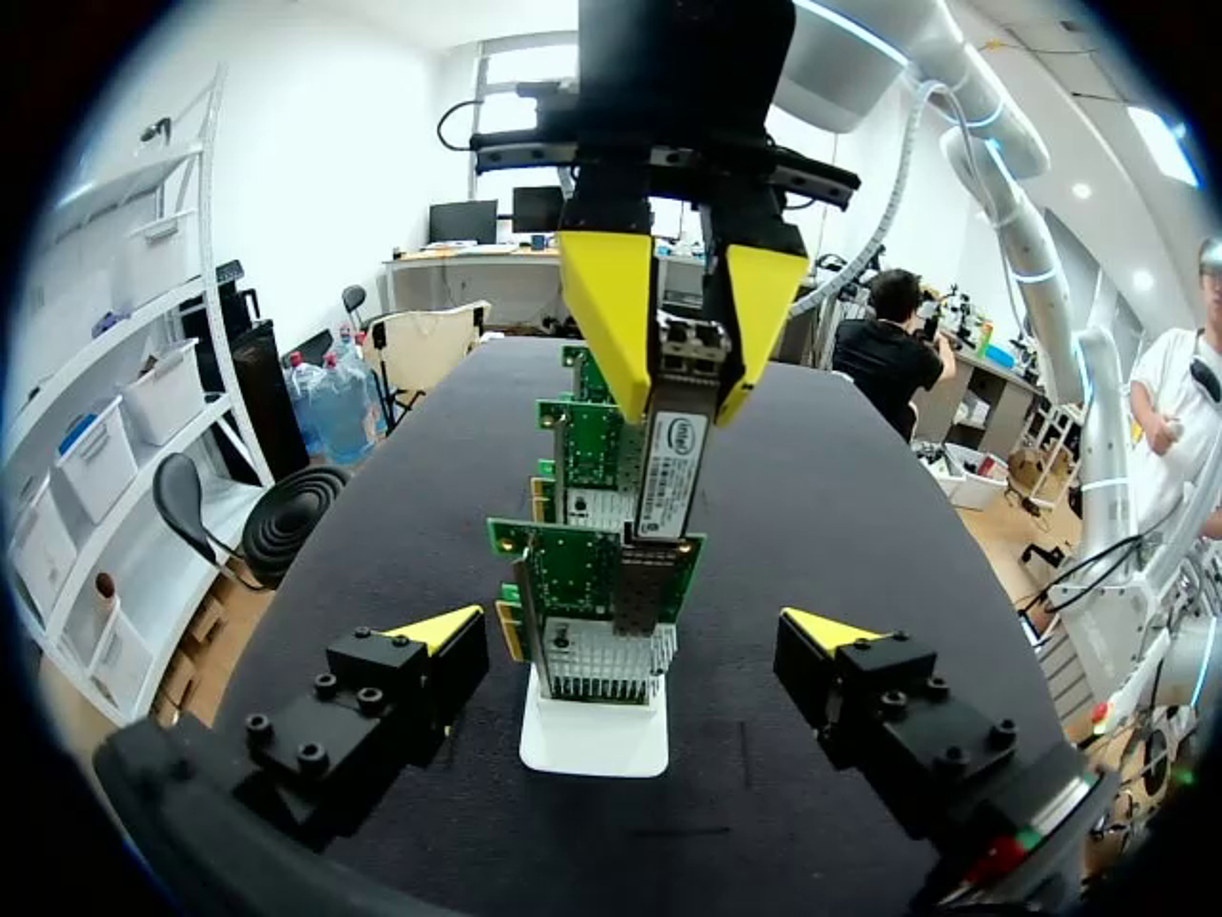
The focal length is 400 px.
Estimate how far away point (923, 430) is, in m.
1.698
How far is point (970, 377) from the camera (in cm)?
148.9
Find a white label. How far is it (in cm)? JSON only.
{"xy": [676, 447], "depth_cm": 9.3}
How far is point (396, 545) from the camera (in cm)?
28.0
